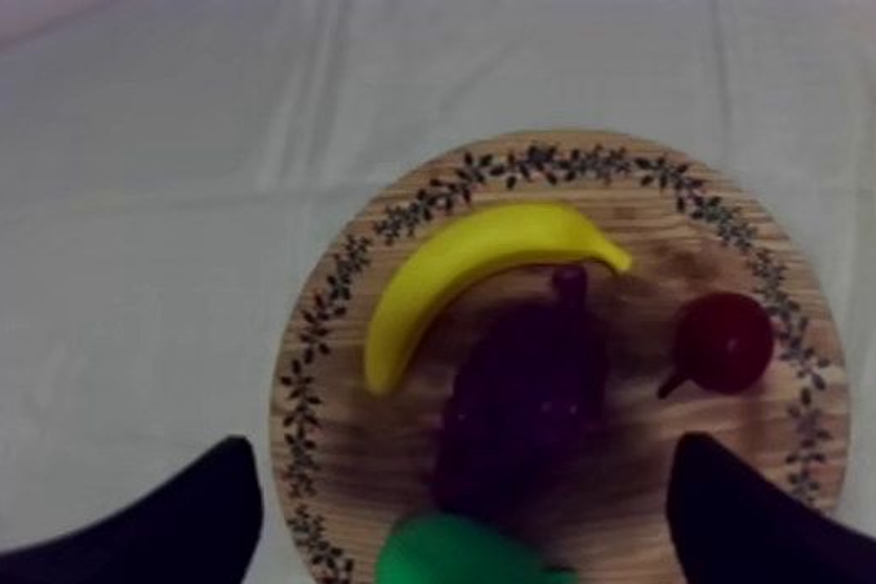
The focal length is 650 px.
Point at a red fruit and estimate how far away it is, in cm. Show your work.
Location: (723, 337)
Opposite edges: (716, 293), (716, 390)
Size in the image = 390 − 293 = 97 px
Physical size ≈ 4.5 cm
Depth = focal length × physical size / size in the image = 650 × 4.5 / 97 = 30.2 cm
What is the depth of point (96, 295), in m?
0.41
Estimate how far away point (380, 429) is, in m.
0.34
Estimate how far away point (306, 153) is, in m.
0.39
